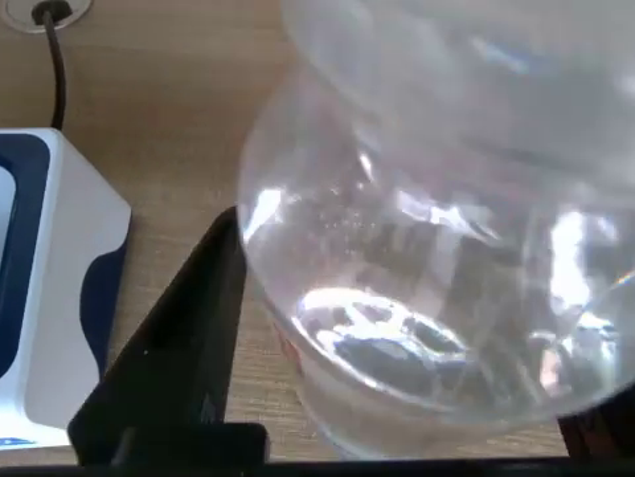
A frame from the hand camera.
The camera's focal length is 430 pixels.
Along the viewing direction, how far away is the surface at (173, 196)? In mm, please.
approx. 225 mm
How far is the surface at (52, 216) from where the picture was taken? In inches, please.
approx. 5.9 in
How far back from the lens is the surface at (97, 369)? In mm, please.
approx. 177 mm
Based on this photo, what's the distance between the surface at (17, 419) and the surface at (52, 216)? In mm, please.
approx. 64 mm
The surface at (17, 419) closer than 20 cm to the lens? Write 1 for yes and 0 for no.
1
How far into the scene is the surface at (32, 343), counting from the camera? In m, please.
approx. 0.137 m
